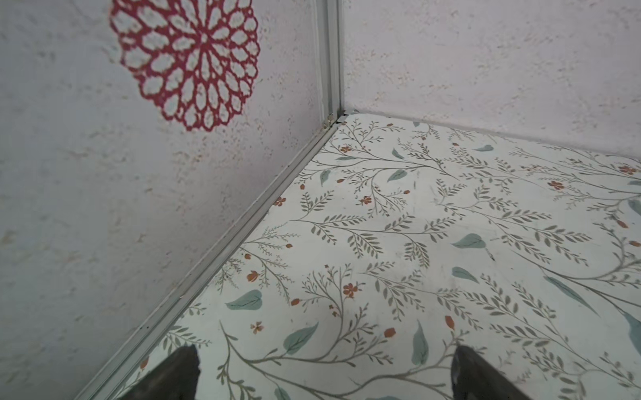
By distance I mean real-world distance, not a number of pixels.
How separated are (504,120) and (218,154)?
0.423 metres

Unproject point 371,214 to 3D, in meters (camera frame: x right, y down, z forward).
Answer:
(0.058, 0.016, 0.306)

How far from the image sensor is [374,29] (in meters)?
0.433

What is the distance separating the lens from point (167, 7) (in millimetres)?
241

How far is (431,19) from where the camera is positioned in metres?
0.390

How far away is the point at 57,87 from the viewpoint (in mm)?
192

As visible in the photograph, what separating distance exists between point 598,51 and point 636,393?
352 mm

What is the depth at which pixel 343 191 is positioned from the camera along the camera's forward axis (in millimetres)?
339

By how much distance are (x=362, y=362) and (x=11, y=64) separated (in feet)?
0.982

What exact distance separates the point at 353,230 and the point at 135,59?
0.245 metres

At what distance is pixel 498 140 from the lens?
384 mm

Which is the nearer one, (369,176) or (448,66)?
(369,176)

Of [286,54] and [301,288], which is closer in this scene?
[301,288]

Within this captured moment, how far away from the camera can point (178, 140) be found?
0.920ft

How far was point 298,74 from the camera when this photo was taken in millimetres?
431

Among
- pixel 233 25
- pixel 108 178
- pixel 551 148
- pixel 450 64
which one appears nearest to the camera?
pixel 108 178

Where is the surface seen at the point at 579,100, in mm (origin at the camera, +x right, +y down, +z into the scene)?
(350, -125, 362)

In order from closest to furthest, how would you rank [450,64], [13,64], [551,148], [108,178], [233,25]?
[13,64], [108,178], [233,25], [551,148], [450,64]

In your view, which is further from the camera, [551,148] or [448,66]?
[448,66]

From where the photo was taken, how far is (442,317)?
0.219 metres

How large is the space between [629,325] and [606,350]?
0.109 ft

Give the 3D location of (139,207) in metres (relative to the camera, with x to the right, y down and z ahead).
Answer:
(-0.175, 0.007, 0.263)

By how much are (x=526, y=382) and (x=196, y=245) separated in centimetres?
33.9
